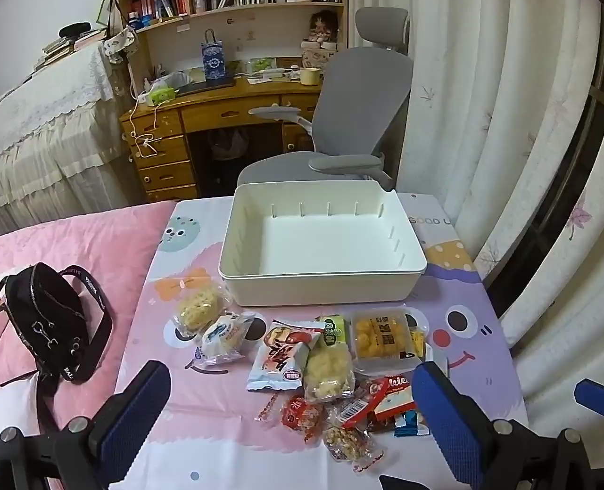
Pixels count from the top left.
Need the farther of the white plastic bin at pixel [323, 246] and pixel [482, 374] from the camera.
The white plastic bin at pixel [323, 246] is the more distant one.

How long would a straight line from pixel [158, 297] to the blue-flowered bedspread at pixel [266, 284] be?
I can't spot any blue-flowered bedspread.

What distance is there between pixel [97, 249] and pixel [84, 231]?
Around 162mm.

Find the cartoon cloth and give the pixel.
[205, 453]

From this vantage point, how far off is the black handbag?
I'd estimate 458mm.

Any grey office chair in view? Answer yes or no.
yes

